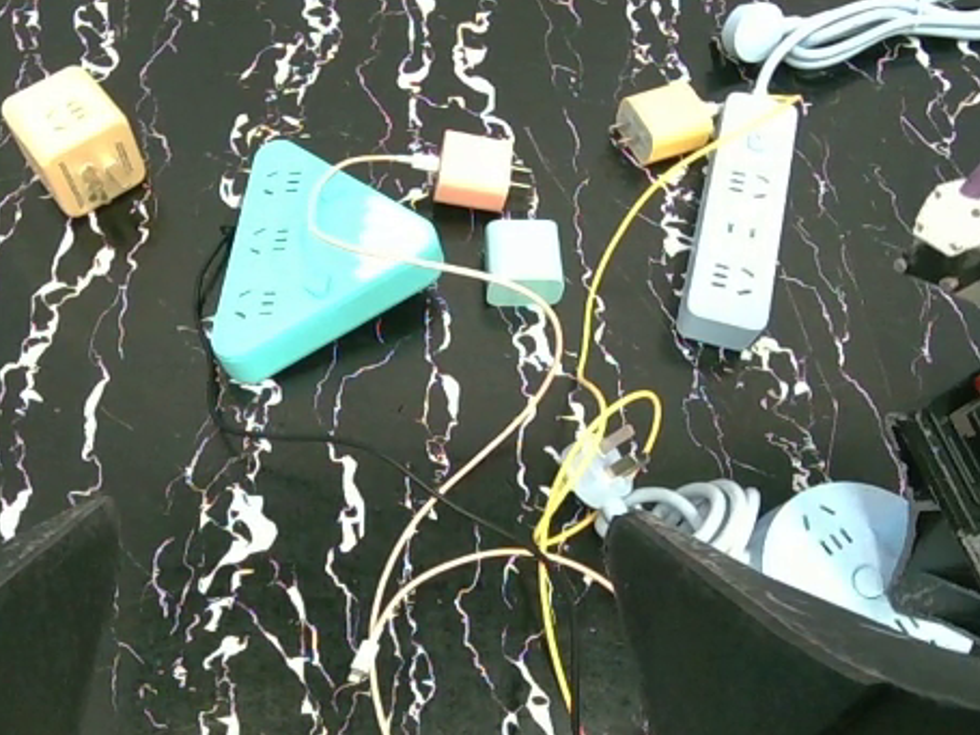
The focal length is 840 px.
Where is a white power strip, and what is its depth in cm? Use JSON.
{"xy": [739, 225], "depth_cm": 47.9}
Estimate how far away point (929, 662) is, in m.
0.08
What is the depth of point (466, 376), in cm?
47.1
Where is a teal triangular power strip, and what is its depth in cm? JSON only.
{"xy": [313, 257], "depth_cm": 45.6}
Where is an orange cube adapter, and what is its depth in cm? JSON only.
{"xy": [72, 139], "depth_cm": 47.5}
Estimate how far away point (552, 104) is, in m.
0.56
